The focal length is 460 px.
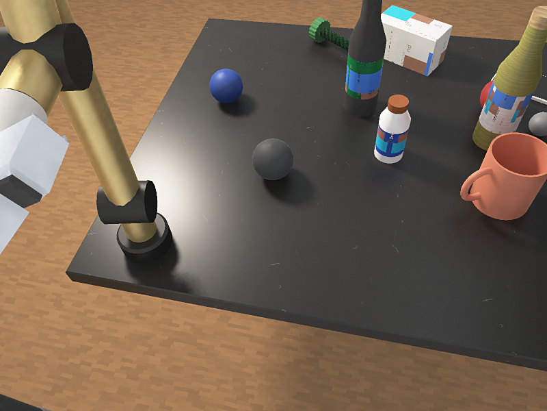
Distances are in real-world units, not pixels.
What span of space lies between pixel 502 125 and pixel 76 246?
1.29 metres

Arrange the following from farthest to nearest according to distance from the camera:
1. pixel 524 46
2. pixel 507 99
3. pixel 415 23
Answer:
pixel 415 23 > pixel 507 99 > pixel 524 46

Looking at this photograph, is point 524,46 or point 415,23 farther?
point 415,23

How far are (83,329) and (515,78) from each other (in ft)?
4.05

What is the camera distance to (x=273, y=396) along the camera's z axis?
1184mm

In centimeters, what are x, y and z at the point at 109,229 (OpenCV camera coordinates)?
(-25.6, 3.8, 72.0)

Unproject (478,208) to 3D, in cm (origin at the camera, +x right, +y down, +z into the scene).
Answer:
(31.2, 0.5, 70.4)

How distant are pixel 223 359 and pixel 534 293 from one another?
852 millimetres

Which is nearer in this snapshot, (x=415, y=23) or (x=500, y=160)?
(x=500, y=160)

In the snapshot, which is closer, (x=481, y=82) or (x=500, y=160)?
(x=500, y=160)

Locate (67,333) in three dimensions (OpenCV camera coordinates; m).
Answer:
(-0.590, 0.365, 1.324)

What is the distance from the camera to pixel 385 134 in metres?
0.73

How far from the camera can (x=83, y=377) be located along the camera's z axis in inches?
48.90

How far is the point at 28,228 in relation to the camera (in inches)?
61.62

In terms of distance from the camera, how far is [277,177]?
0.73m

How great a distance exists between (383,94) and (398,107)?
0.20 meters

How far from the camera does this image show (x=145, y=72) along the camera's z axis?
2070 mm

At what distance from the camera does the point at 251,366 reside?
1.24 meters

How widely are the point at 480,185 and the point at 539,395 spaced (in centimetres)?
77.4

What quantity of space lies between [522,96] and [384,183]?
235mm

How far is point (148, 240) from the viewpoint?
66.0 cm

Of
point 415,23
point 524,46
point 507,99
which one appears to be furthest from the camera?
point 415,23

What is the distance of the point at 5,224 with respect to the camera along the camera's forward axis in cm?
28.2
